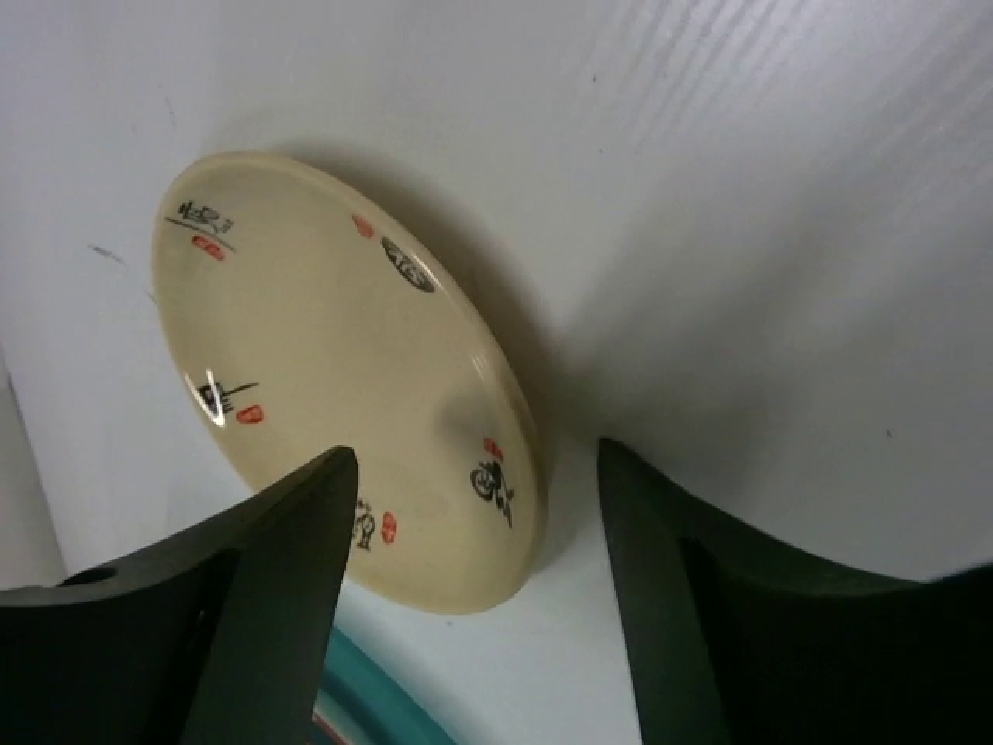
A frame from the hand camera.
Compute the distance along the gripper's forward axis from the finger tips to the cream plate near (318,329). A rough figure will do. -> 0.05 m
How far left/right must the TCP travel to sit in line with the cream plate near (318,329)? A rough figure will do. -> Left: 0.05 m
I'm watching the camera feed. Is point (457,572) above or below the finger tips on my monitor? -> Below
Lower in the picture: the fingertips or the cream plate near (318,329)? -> The fingertips
